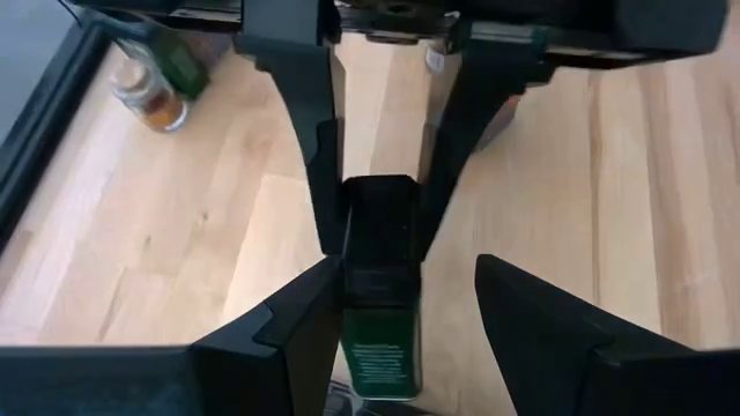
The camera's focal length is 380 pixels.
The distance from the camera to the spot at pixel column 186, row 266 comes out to 31 centimetres.
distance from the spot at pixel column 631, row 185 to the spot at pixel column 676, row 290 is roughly 9 centimetres
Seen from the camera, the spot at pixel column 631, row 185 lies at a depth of 31 centimetres.
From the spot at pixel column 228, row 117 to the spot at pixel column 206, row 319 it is 19 centimetres.
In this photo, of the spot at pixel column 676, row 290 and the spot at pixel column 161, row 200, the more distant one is the spot at pixel column 161, row 200.
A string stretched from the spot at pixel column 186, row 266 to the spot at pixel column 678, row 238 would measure 40 centimetres.
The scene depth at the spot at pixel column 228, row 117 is 36 centimetres.
